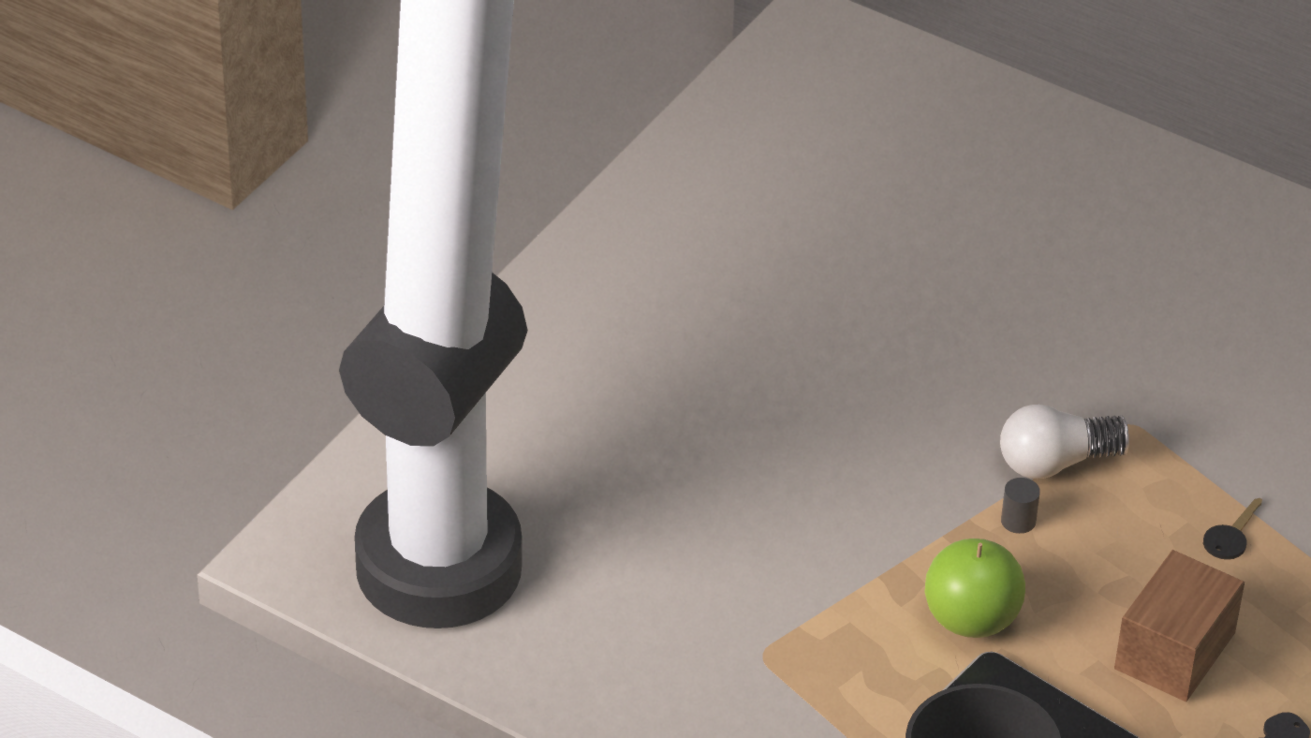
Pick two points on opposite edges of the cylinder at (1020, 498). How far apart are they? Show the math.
Physical size ≈ 3.4 cm
Edge pixels: (1016, 533), (1023, 478)
Size in the image = √((1023 − 1016)² + (533 − 478)²) = 55 px
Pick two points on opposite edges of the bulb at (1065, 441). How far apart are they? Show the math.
Physical size ≈ 8.0 cm
Edge pixels: (1000, 441), (1128, 441)
Size in the image = 1128 − 1000 = 128 px
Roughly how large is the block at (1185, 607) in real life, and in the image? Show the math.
Physical size ≈ 7.9 cm
Edge pixels: (1151, 684), (1206, 564)
Size in the image = √((1206 − 1151)² + (684 − 564)²) = 132 px
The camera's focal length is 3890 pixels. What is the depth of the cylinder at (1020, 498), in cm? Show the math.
Depth = focal length × physical size ÷ size in the image = 3890 × 3.4 ÷ 55 = 240.5 cm
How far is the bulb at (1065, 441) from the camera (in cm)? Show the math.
Depth = focal length × physical size ÷ size in the image = 3890 × 8.0 ÷ 128 = 243.1 cm
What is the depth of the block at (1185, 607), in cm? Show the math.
Depth = focal length × physical size ÷ size in the image = 3890 × 7.9 ÷ 132 = 232.8 cm
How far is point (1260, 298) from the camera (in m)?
2.546
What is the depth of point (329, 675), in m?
3.335
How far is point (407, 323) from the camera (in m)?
2.176
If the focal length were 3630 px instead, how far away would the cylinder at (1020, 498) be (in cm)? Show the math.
Depth = focal length × physical size ÷ size in the image = 3630 × 3.4 ÷ 55 = 224.4 cm
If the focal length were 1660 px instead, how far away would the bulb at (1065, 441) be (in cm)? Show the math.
Depth = focal length × physical size ÷ size in the image = 1660 × 8.0 ÷ 128 = 103.8 cm
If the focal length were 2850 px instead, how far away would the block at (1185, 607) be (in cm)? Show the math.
Depth = focal length × physical size ÷ size in the image = 2850 × 7.9 ÷ 132 = 170.6 cm
